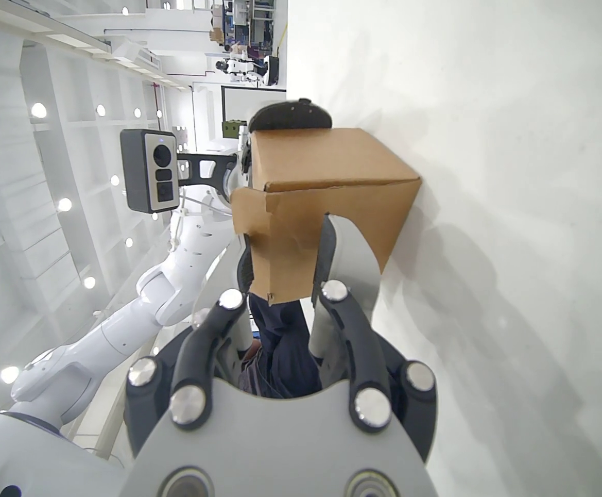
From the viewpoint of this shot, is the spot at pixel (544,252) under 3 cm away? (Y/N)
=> N
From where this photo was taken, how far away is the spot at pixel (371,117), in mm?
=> about 163 mm
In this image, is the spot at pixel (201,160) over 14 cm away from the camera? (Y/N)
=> Y
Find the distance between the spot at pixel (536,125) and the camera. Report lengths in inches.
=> about 2.5 in
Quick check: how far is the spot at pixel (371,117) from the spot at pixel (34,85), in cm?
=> about 599.0 cm
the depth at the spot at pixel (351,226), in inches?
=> about 4.1 in
